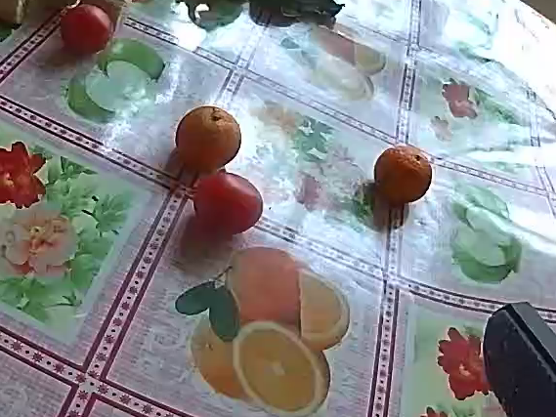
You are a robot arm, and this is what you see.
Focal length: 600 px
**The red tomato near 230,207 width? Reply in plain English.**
Looks like 3.3 centimetres.

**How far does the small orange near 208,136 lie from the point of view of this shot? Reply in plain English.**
It's 31.5 centimetres away.

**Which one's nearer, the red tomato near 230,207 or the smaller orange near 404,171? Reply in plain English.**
The nearer one is the red tomato.

